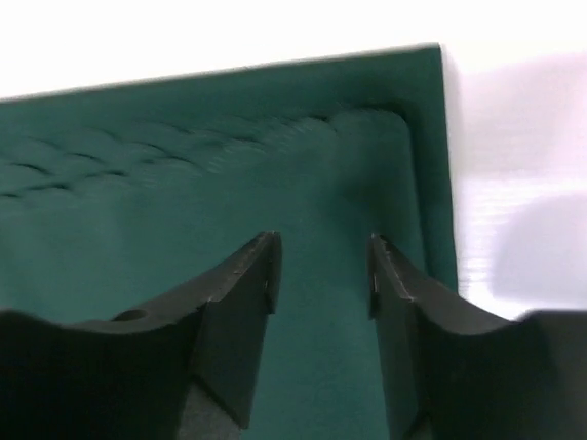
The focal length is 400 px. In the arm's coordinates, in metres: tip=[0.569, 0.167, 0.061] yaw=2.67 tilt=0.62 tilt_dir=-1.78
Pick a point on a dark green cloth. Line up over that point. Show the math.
Dark green cloth: pixel (133, 186)
Where the gripper would land: (337, 216)
Gap right in the picture ≈ -0.098 m
Gap up in the picture ≈ 0.010 m
Picture right, in the arm's axes = (cos(yaw), sin(yaw)) = (cos(2.67), sin(2.67)) = (-0.891, 0.454)
Picture up, in the arm's axes = (-sin(yaw), cos(yaw)) = (-0.454, -0.891)
Move = gap right × picture right + gap up × picture up = -0.098 × (-0.891, 0.454) + 0.010 × (-0.454, -0.891) = (0.083, -0.053) m
New position = tip + move = (0.569, 0.167) + (0.083, -0.053) = (0.652, 0.114) m
Length of the move = √(0.083² + (-0.053)²) = 0.098 m
Already lined up (within 0.02 m)? 0.098 ≥ 0.02, so no
